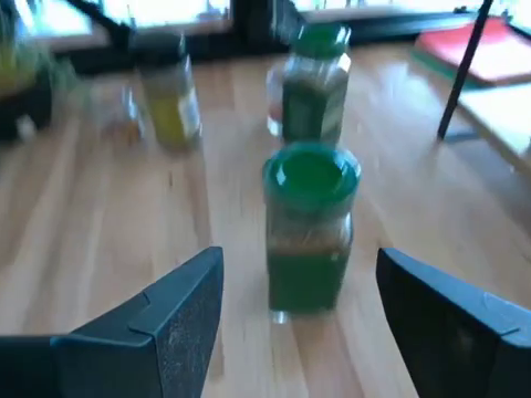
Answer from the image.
Q: lateral offset of the green-lidded jar seen at (311, 226) from the end effector's fingertips.
right by 9 mm
Please estimate how far the green-lidded jar seen at (311, 226) lies ahead of the gripper tips along its pointing axis.
[A] 141 mm
[B] 55 mm
[C] 88 mm
B
